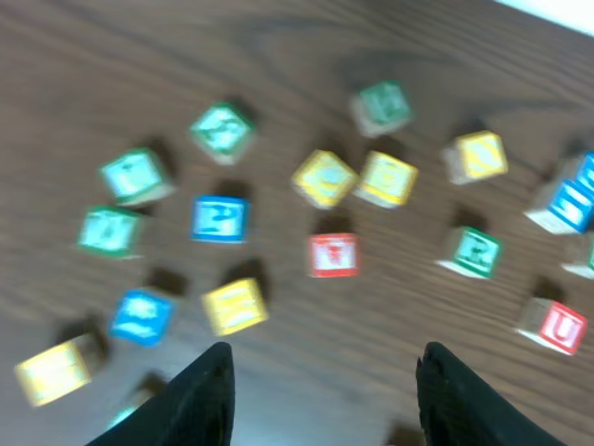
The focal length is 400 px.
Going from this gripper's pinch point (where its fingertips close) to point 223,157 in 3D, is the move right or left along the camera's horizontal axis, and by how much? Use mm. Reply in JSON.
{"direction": "left", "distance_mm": 57}

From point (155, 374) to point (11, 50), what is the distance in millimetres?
263

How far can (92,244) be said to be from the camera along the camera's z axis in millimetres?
273

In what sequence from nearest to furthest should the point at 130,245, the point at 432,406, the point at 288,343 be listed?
the point at 432,406
the point at 130,245
the point at 288,343

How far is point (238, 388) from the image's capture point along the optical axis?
299 mm

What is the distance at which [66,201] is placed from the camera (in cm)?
30.5

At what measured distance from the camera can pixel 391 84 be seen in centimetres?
29.1

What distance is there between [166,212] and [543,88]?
0.33 meters

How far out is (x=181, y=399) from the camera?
0.221ft

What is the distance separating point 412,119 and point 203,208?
0.586 ft

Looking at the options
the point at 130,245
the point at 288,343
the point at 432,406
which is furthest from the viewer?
the point at 288,343

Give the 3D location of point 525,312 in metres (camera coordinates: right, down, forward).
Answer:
(0.183, 0.072, 0.309)

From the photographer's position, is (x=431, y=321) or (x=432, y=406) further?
(x=431, y=321)

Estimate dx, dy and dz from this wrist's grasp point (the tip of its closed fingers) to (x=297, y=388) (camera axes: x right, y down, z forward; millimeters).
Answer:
(-5, 90, 205)

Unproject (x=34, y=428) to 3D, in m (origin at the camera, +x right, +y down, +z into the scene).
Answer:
(-0.183, 0.143, 0.291)

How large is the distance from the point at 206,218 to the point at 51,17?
200 millimetres

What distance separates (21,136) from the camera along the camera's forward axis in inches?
12.09

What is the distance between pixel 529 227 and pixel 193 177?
27.1cm

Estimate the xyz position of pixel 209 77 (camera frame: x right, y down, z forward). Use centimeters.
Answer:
(-6.7, -11.3, 31.6)

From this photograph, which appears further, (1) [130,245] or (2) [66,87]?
(2) [66,87]

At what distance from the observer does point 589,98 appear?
1.077ft

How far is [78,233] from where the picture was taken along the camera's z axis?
30.3 cm

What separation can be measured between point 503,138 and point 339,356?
0.22 metres

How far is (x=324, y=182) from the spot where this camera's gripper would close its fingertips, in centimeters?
19.8

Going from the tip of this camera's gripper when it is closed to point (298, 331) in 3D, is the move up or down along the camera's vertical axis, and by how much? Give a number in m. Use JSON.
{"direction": "down", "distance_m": 0.048}

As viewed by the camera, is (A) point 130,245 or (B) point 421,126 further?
(B) point 421,126

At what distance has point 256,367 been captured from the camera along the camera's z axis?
301 millimetres
